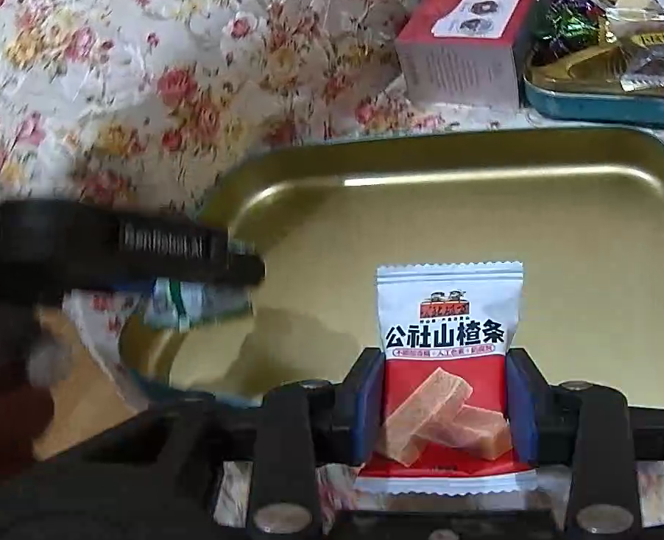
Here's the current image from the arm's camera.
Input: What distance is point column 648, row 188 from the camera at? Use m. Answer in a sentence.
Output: That's 0.292 metres.
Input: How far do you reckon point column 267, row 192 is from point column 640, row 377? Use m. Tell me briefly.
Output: About 0.300 metres.
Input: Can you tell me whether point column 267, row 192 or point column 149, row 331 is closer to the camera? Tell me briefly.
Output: point column 149, row 331
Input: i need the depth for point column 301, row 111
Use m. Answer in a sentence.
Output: It's 0.423 metres away.
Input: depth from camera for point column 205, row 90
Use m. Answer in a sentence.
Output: It's 0.351 metres away.
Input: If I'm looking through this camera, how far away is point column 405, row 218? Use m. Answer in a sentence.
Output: I'd say 0.356 metres.
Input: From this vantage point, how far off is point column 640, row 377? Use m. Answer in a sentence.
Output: That's 0.222 metres.
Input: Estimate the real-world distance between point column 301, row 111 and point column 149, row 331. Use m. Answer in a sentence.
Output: They're about 0.207 metres apart.
